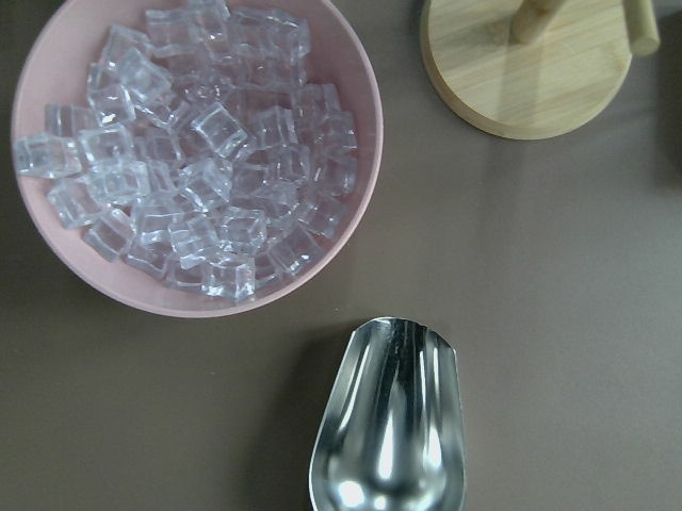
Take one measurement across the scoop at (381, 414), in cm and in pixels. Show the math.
Real size ≈ 10.0 cm
Opposite edges: (324, 414), (460, 414)
Size in the image = 460 − 324 = 136 px
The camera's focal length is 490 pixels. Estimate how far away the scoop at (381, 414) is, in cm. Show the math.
Depth = focal length × real size / size in the image = 490 × 10.0 / 136 = 36.0 cm
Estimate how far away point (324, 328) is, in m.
0.399
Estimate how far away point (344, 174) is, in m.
0.345
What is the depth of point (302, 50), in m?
0.347
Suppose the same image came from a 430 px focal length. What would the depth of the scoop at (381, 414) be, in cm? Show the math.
Depth = focal length × real size / size in the image = 430 × 10.0 / 136 = 31.6 cm
